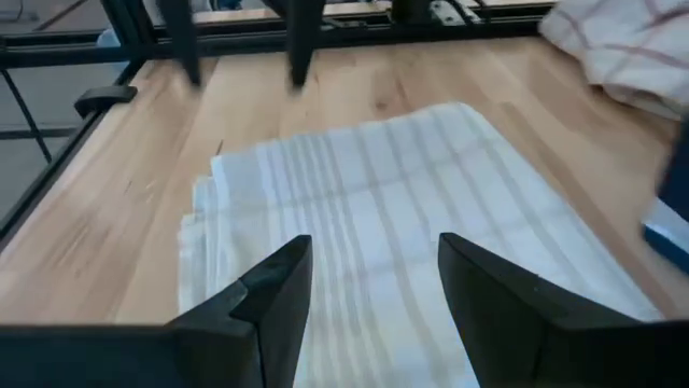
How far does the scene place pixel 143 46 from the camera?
16.89 inches

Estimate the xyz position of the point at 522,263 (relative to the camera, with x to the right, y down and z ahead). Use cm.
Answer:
(11.2, 4.2, 21.7)

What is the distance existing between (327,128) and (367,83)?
9.6 cm

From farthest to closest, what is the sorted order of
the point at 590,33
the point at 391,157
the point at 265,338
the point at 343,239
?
the point at 590,33
the point at 391,157
the point at 343,239
the point at 265,338

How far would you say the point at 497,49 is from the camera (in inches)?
17.50

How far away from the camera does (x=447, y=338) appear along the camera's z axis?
185 millimetres

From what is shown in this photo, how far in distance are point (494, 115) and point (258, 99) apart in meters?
0.238

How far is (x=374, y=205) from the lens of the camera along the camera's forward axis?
256mm

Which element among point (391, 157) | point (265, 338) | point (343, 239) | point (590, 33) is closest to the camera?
point (265, 338)

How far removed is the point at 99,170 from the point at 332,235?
21.2 cm

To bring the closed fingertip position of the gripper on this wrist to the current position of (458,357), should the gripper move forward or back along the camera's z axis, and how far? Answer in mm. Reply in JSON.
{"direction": "forward", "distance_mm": 69}

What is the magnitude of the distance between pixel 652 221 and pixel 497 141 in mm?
124

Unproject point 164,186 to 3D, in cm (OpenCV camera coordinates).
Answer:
(-14.2, -0.7, 27.6)

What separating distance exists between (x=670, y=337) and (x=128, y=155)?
13.98 inches

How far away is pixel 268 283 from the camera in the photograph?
0.071 metres

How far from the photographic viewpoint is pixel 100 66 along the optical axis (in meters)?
0.425

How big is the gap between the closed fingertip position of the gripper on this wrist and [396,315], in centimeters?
10.1

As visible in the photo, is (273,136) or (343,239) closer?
(343,239)

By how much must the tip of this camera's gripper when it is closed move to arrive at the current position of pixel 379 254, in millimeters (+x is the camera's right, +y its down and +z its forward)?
(12, 19, 116)

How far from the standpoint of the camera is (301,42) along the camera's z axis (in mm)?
123

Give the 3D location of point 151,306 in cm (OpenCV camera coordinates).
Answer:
(-11.2, 6.4, 20.2)

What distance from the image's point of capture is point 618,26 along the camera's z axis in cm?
36.2

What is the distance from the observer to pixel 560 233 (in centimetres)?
23.3

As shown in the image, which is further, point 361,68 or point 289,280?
point 361,68

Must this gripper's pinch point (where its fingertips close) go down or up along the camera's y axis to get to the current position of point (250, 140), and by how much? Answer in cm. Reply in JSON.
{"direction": "up", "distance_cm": 6.8}

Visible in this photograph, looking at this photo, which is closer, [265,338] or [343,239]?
[265,338]

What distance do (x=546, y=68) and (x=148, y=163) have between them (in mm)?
432
